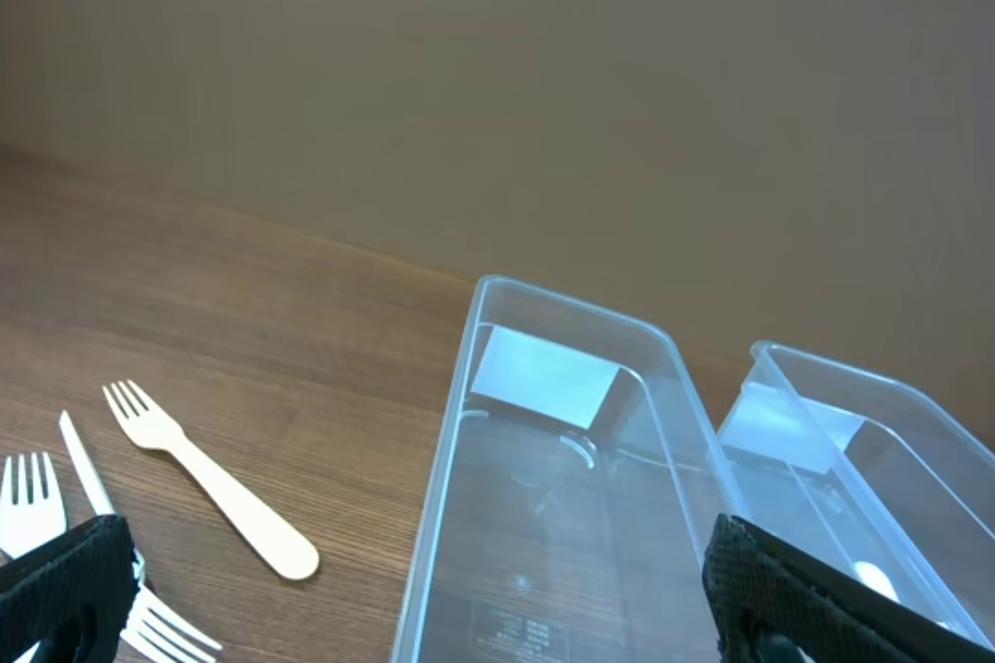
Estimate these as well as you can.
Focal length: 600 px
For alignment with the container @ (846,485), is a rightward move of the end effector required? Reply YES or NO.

YES

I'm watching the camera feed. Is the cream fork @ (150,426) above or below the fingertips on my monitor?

above

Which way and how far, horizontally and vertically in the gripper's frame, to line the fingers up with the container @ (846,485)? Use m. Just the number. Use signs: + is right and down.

0.234, 0.147

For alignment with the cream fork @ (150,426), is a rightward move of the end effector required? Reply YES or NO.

NO

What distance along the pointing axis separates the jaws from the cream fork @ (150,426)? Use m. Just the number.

0.204

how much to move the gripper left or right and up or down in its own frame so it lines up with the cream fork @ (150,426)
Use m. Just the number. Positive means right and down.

-0.152, 0.120

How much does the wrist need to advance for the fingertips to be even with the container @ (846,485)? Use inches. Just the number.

7.3

